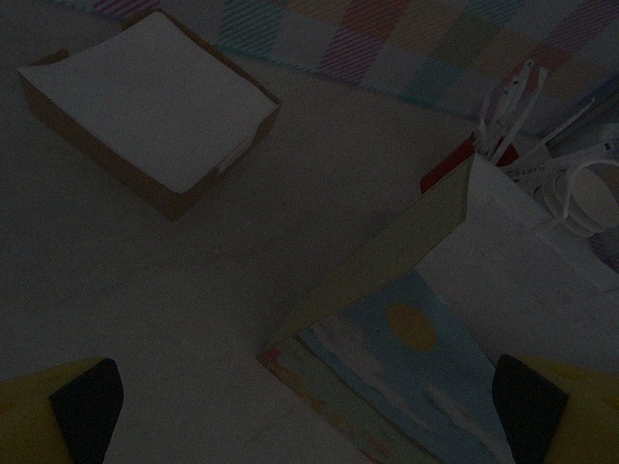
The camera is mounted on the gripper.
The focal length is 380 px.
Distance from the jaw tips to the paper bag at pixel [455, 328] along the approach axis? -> The paper bag at pixel [455, 328]: 71 mm.
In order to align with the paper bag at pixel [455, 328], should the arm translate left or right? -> Confirmed: right.
